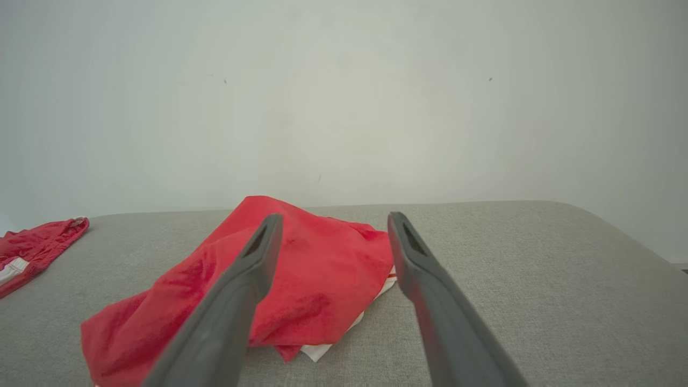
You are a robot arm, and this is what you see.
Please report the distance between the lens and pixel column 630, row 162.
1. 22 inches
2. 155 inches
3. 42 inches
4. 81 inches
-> 1
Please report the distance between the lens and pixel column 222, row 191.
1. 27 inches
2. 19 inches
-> 1
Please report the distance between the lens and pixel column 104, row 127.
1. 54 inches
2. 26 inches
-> 2
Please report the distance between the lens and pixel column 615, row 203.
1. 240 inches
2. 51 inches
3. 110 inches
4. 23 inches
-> 4
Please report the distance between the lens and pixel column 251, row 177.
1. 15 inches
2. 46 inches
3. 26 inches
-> 3
